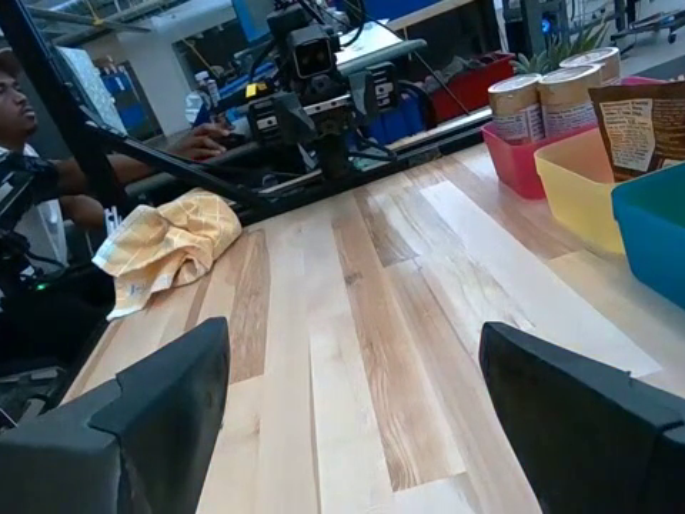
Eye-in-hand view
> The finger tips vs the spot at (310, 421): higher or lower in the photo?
higher
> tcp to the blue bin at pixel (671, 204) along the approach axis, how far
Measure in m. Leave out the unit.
0.247
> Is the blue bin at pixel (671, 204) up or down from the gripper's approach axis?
down
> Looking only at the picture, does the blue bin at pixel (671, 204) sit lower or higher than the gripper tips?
higher
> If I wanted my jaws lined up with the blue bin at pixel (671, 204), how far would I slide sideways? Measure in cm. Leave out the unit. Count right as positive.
26.1
